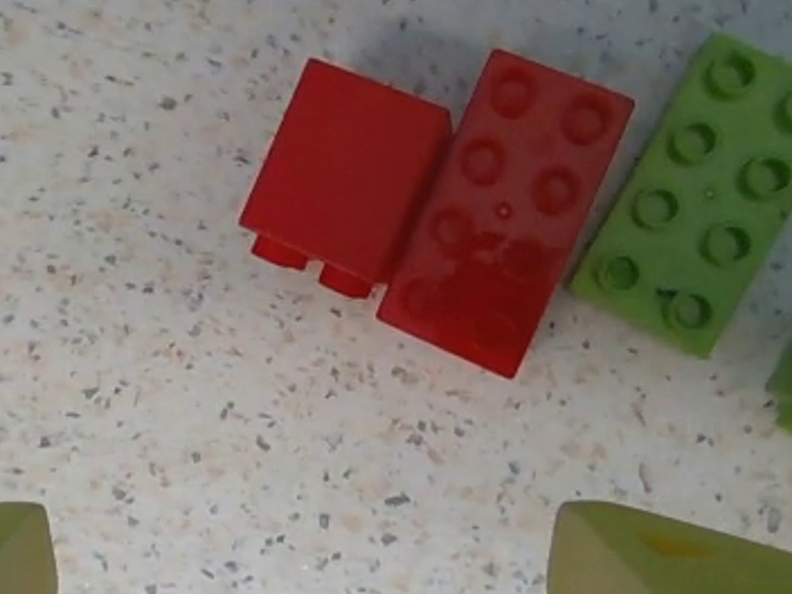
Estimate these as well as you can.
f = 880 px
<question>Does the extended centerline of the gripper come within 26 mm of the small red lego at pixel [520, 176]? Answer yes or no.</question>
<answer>no</answer>
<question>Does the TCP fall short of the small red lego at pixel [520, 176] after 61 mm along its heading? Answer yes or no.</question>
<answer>yes</answer>
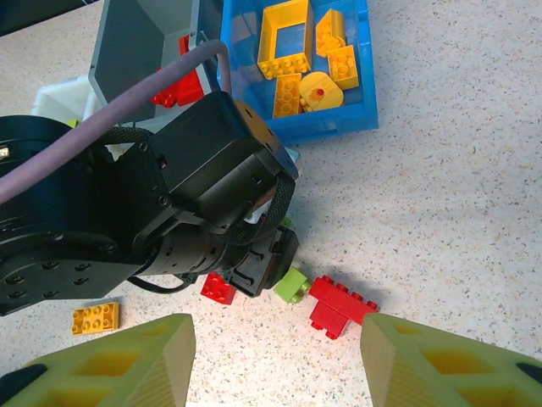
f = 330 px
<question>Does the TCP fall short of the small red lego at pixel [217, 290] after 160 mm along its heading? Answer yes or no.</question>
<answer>yes</answer>
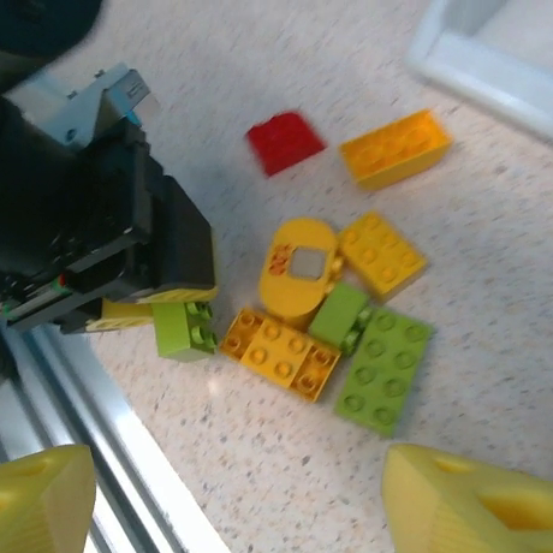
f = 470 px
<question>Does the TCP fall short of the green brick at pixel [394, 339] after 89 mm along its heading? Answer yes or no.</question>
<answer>yes</answer>
